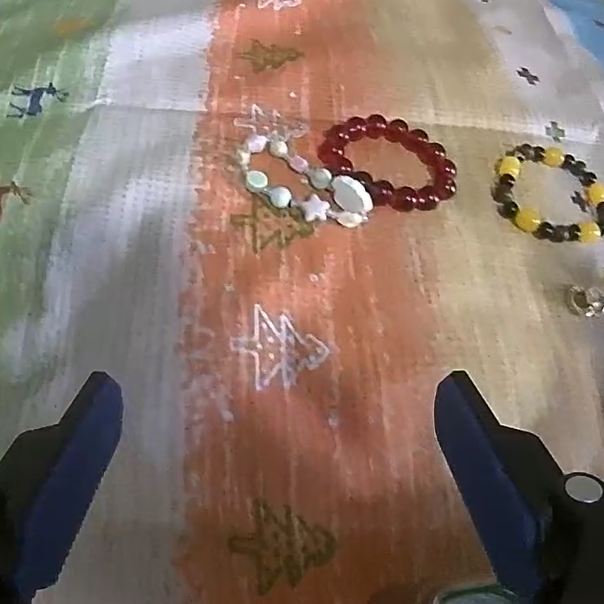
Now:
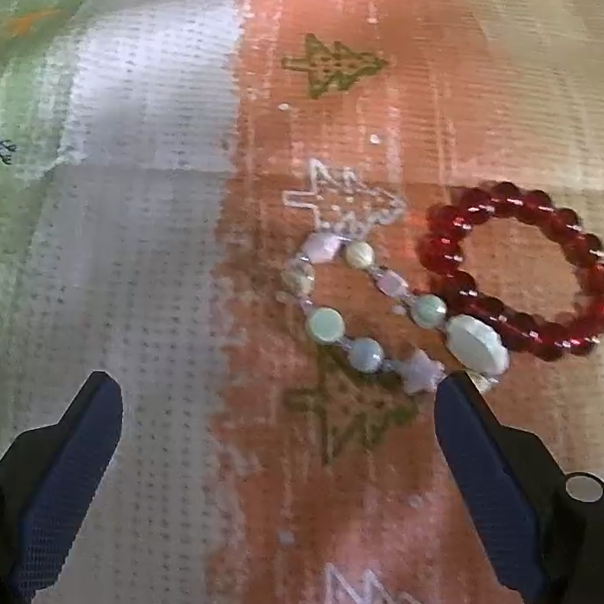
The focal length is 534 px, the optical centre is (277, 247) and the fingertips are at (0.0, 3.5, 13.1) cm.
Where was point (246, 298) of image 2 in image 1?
[210, 167]
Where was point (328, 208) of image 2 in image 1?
[261, 128]
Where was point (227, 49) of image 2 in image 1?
[202, 46]
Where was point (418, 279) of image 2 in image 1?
[315, 162]
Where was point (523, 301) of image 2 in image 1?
[387, 178]
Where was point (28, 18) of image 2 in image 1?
[71, 24]
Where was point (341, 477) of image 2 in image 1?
[265, 260]
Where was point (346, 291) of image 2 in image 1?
[269, 166]
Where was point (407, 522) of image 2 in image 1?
[308, 289]
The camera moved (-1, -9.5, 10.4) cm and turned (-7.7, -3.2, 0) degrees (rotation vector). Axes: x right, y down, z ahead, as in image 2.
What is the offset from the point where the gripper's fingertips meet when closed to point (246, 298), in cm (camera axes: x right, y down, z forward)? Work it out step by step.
In image 1: (210, 167)
Lens distortion: small
Corrected for the turn = (210, 167) rotated by (7.7, 3.2, 0) degrees = (239, 92)
Disparity in y = 92 - 298 = -206 px
Pixels from centre = 92 - 247 = -155 px
Depth = (focal length · move down - pixels from centre · move ahead) / disparity = (534 · (-9.5) - (-155) · 10.4) / (-206) = (-5073 - (-1612)) / (-206) = -3461 / (-206) = 16.8 cm
Right of the camera = (x - centre x) · depth / focal length = (246 - 277) · 16.8 / 534 = -1.0 cm
Down from the camera = (y - centre y) · depth / focal length = (298 - 247) · 16.8 / 534 = 1.6 cm
Offset = (right, down, depth) - fingertips = (-1.0, 1.6, 16.8) - (0.0, 3.5, 13.1) = (-1.0, -1.9, 3.7) cm
Would closing now pinch that exact spot? no
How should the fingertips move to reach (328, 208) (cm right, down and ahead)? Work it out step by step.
In image 1: (261, 128)
Lens distortion: small
Corrected for the turn = (261, 128) rotated by (7.7, 3.2, 0) degrees = (291, 50)
Disparity in y = 50 - 208 = -158 px
Pixels from centre = 50 - 247 = -197 px
Depth = (focal length · move down - pixels from centre · move ahead) / disparity = (534 · (-9.5) - (-197) · 10.4) / (-158) = (-5073 - (-2048.8)) / (-158) = -3024.2 / (-158) = 19.1 cm
Right of the camera = (x - centre x) · depth / focal length = (328 - 277) · 19.1 / 534 = 1.8 cm
Down from the camera = (y - centre y) · depth / focal length = (208 - 247) · 19.1 / 534 = -1.4 cm
Offset = (right, down, depth) - fingertips = (1.8, -1.4, 19.1) - (0.0, 3.5, 13.1) = (1.8, -4.9, 6.0) cm
Would closing now pinch that exact spot? no
